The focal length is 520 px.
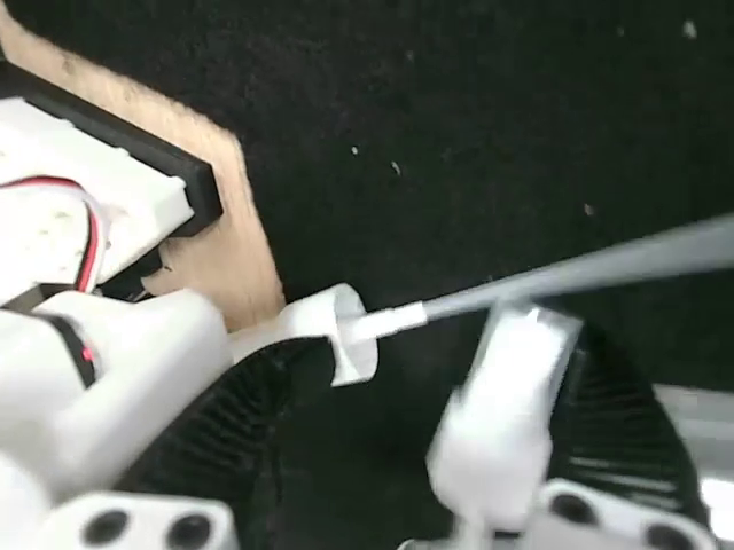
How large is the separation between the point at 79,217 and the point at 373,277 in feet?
0.24

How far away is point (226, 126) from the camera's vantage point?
0.388 ft

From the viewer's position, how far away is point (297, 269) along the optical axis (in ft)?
0.43

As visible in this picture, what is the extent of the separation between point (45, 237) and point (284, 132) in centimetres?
6.8

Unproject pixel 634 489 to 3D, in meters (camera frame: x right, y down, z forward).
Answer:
(0.042, 0.033, 0.079)

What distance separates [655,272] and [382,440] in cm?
8.3

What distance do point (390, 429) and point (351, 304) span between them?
0.04 metres

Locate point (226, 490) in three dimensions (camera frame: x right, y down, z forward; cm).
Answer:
(-2.2, 3.6, 8.4)

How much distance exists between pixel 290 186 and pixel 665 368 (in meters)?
0.09

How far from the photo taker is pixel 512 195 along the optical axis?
10.6 cm

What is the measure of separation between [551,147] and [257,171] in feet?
0.21

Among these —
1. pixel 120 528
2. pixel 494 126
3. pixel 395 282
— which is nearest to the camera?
pixel 120 528

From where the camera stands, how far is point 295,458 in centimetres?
16.1

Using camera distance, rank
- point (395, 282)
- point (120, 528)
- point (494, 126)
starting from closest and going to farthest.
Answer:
point (120, 528), point (494, 126), point (395, 282)

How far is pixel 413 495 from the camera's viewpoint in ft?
0.51

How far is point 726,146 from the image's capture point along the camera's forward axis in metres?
0.09

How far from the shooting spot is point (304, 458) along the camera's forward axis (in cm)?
15.9

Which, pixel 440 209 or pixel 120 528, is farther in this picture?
pixel 440 209

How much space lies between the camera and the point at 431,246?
11.6 cm

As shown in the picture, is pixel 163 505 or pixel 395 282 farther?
pixel 395 282

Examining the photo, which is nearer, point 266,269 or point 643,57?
point 643,57

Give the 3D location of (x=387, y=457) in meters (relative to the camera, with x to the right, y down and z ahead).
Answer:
(0.008, 0.054, 0.151)

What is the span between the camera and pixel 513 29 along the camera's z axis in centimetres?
9.3
